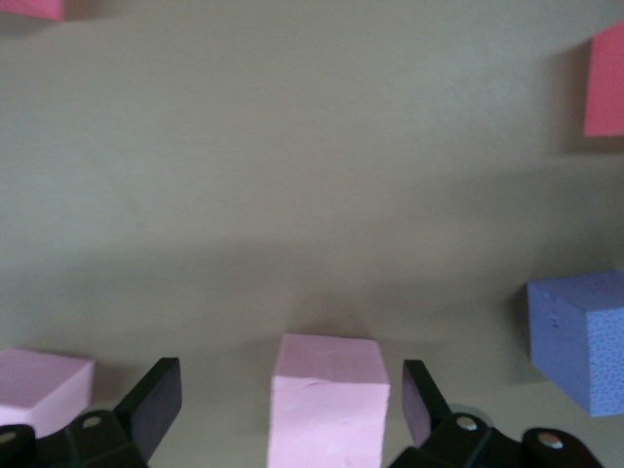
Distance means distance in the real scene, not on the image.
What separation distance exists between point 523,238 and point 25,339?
348mm

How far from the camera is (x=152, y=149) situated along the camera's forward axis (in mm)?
242

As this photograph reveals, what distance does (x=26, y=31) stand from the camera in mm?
233

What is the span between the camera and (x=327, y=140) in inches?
9.39

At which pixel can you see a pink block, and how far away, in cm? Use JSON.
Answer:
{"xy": [327, 400], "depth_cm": 19.7}

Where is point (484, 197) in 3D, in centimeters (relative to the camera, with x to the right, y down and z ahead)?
(10.8, -2.6, 24.2)

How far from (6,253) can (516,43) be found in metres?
0.357

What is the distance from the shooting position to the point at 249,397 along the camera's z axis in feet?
0.872

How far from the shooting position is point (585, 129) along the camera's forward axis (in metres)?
0.233

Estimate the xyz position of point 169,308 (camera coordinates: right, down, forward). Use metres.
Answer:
(-0.100, 0.048, 0.258)

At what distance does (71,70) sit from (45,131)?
4.2 cm

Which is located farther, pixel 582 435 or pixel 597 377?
pixel 582 435

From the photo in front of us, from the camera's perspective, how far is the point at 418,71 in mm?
231

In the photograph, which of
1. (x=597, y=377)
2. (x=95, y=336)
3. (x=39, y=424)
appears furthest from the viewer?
(x=95, y=336)

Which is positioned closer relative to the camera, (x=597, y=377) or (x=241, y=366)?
(x=597, y=377)

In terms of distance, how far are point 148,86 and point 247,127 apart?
0.220 ft

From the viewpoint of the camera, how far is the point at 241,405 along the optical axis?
10.51 inches

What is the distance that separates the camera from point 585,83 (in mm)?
230
